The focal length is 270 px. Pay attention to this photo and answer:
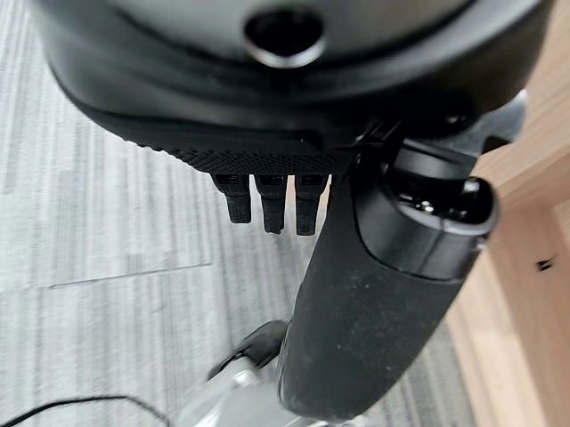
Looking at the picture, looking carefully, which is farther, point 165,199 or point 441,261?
point 165,199

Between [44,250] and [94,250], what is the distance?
3.77 inches

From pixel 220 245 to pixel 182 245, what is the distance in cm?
8.4

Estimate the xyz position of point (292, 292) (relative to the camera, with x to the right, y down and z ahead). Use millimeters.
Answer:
(-12, 156, 620)

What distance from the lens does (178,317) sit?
56.6 cm

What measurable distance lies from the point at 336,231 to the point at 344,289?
0.014m

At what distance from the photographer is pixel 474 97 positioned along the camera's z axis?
1.88 inches

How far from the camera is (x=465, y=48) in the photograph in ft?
0.135

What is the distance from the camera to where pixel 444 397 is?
0.604 metres

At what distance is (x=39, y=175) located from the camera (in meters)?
0.623

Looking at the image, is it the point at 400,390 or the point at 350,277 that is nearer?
the point at 350,277

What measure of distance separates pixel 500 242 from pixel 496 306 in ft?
0.492

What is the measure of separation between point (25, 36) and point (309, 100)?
117.7 centimetres

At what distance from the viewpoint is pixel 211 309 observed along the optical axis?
582 mm

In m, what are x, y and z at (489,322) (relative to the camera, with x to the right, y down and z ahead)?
(0.415, 0.213, 0.589)

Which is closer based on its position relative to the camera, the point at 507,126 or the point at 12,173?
the point at 507,126

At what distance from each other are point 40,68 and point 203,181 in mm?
562

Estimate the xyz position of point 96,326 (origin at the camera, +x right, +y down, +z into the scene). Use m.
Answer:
(-0.397, 0.201, 0.538)

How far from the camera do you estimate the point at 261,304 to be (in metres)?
0.603

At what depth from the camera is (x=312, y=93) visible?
0.048 meters

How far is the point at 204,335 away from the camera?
1.848ft
